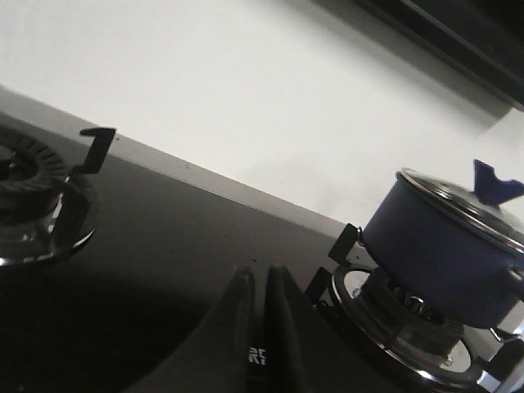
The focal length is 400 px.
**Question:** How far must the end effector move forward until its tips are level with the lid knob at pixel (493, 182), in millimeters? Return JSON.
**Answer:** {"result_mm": 257}

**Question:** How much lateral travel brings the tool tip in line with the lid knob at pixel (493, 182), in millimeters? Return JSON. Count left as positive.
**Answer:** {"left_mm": -220}

